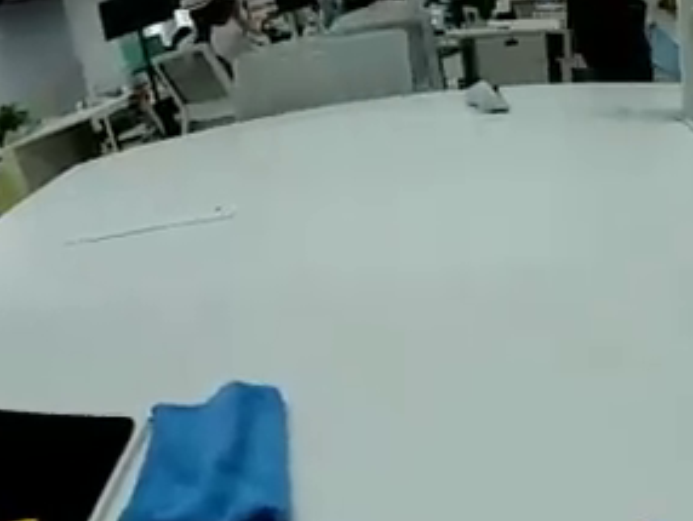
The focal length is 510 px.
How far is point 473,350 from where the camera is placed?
327mm

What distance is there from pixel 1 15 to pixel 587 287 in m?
6.90

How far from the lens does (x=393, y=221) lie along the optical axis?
1.732 feet

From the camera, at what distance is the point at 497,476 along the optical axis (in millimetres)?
236

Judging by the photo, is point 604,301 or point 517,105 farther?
point 517,105

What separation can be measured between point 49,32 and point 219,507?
7142 millimetres

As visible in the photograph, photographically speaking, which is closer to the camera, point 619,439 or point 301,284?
point 619,439

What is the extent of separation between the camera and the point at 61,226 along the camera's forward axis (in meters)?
0.79

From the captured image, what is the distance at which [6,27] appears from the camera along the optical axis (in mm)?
4791

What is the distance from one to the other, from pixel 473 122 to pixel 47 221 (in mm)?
800

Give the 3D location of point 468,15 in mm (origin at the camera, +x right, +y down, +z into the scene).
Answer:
(786, -1560, 2910)

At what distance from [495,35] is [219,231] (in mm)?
2513

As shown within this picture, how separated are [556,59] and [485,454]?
292.0cm

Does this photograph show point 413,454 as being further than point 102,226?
No

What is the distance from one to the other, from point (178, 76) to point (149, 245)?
6.373 feet

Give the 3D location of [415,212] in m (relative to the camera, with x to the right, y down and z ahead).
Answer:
(0.074, -0.052, 0.540)

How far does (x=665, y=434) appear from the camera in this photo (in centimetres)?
23.0

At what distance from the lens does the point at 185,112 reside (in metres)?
2.37

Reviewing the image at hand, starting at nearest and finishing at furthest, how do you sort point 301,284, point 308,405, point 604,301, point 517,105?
1. point 308,405
2. point 604,301
3. point 301,284
4. point 517,105

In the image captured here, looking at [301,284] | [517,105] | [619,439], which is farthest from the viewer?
[517,105]

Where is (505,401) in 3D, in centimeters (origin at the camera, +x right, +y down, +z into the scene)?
(9.4, 8.0, 28.0)

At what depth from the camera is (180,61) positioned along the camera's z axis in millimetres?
2178

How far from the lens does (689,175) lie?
52.3cm
